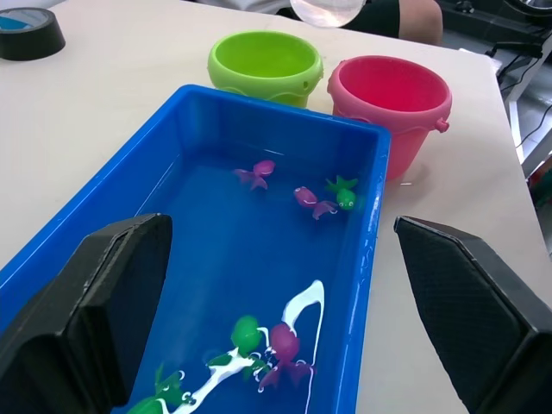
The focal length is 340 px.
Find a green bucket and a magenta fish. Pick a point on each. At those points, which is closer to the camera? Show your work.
Green bucket: at (274, 66), depth: about 37.8 cm
Magenta fish: at (263, 168), depth: about 31.9 cm
Comparison: 31.9 < 37.8
Closer: magenta fish
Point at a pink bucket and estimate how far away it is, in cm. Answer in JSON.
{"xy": [395, 94], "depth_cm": 35.6}
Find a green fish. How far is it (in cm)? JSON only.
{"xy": [346, 197], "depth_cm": 28.1}
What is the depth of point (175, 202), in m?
0.301
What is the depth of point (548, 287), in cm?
27.8
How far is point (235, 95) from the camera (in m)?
0.302
